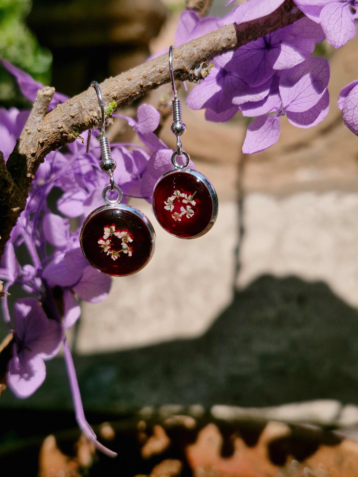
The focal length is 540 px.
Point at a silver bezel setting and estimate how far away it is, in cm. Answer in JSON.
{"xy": [122, 208], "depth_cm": 11.5}
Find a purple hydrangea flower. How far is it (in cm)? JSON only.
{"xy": [252, 69], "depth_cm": 11.5}
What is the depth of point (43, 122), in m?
0.11
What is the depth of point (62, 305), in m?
0.14
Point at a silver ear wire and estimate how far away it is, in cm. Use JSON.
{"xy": [175, 109], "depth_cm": 11.9}
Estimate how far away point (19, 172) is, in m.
0.11
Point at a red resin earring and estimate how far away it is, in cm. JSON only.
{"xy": [115, 224], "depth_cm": 11.5}
